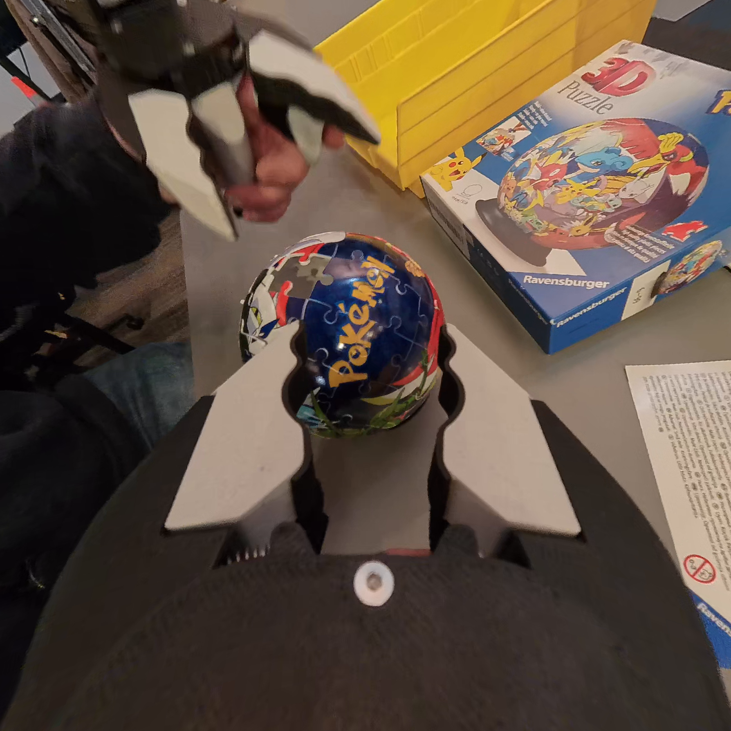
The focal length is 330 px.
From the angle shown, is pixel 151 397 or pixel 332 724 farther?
pixel 151 397

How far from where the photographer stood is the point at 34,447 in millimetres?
274

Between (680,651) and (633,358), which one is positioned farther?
(633,358)

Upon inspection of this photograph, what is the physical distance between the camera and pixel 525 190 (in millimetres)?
239

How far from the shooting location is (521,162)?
251 millimetres

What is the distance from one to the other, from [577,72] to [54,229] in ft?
1.467

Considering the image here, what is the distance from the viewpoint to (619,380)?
209 millimetres

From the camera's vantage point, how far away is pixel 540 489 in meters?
0.068

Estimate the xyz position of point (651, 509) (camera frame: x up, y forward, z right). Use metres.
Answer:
(-0.078, 0.178, 0.156)

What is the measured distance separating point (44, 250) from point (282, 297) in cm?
27.4

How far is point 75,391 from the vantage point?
1.259 ft

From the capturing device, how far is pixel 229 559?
0.200 ft

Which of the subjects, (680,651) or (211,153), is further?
(211,153)

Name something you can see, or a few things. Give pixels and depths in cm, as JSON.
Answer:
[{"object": "blue puzzle box", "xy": [596, 219], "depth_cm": 20.6}, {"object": "white instruction sheet", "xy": [711, 474], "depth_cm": 17.5}, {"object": "yellow bin", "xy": [490, 50], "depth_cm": 25.4}, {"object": "ball", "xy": [357, 333], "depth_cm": 14.5}]

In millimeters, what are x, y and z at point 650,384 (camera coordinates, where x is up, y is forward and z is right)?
(-11, 202, 178)

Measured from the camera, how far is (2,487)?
244 mm

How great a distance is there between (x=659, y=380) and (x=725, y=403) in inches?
1.23
